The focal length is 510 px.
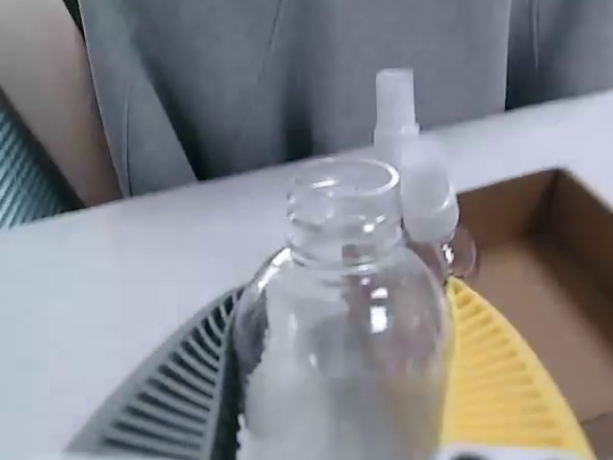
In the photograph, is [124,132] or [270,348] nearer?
[270,348]

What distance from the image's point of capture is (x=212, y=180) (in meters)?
0.552

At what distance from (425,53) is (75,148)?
0.884 meters

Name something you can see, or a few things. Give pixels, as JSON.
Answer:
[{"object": "uncapped bottle", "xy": [339, 304]}]

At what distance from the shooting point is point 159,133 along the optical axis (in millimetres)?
509

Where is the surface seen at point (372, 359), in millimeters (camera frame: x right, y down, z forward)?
(15, 30, 119)

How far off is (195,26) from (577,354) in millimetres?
388

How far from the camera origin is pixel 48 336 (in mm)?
399

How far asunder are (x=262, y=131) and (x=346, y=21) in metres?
0.135

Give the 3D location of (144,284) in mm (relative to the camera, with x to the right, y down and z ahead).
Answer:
(-133, 45, 427)

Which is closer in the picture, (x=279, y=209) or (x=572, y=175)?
(x=572, y=175)

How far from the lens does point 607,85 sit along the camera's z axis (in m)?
0.504

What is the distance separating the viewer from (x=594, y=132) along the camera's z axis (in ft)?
1.586

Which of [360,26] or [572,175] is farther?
[360,26]

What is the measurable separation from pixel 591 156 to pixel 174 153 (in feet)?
1.303

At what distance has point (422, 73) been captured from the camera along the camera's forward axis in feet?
1.542

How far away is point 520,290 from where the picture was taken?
0.340 meters

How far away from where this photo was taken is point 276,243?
436 mm
